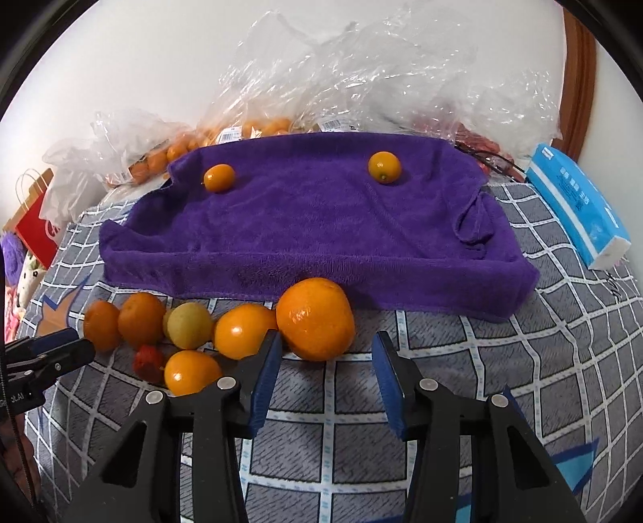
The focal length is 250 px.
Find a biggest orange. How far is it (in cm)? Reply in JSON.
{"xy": [316, 320], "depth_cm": 11.1}
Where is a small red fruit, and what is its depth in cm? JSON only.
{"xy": [149, 360], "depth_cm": 11.6}
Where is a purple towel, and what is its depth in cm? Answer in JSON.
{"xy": [314, 225], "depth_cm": 19.9}
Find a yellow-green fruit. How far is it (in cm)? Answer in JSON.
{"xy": [189, 326], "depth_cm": 11.8}
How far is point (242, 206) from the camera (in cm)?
22.4
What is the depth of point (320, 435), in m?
0.106
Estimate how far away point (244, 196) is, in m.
0.238
